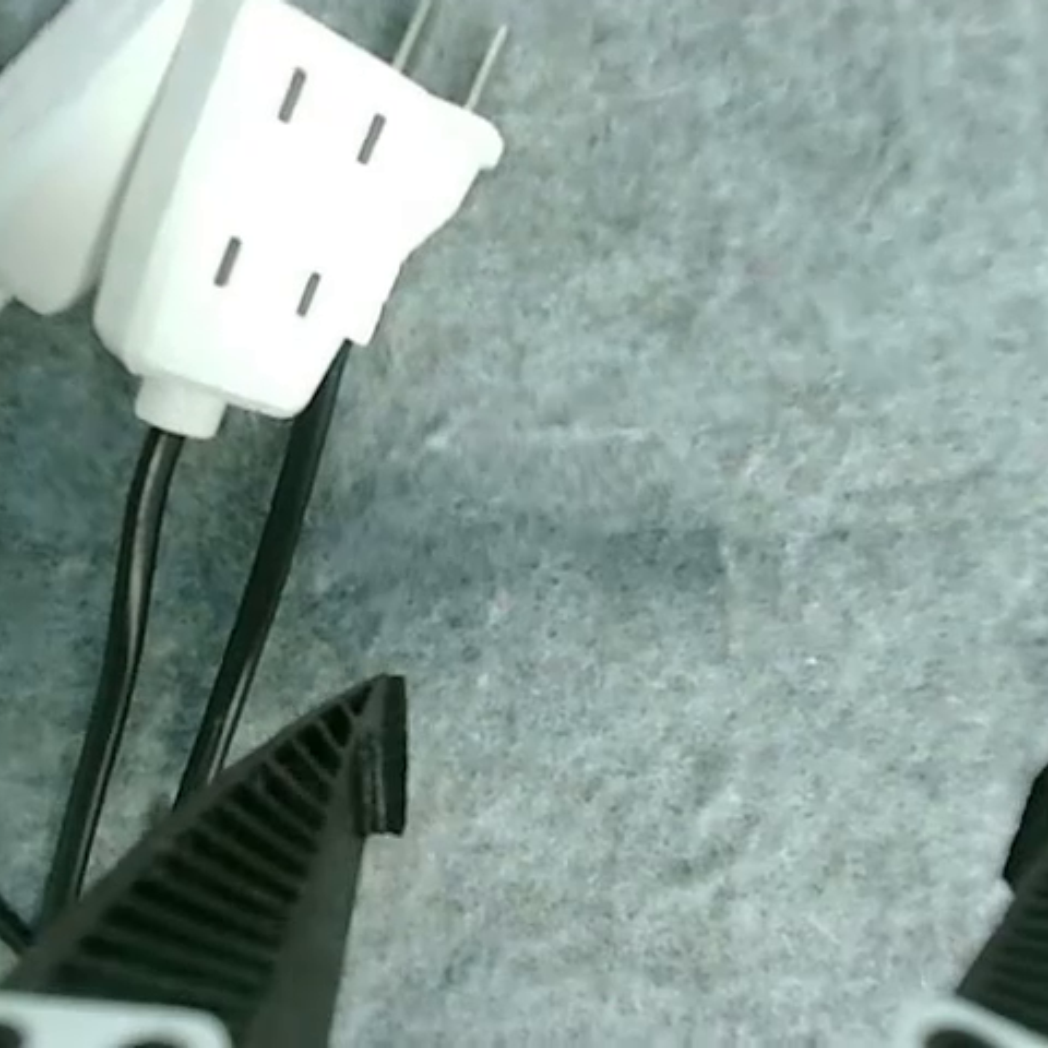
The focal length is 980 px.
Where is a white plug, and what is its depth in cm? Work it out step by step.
Pixel: (300, 164)
Edges: (213, 436), (360, 48)
Span in pixels = √((360 - 213)² + (436 - 48)²) = 415 px
Actual span ≈ 5.7 cm
Depth = focal length · actual span / span in pixels = 980 · 5.7 / 415 = 13.5 cm
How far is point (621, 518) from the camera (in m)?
0.16
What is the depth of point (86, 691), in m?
0.17
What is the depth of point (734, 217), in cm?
15.6
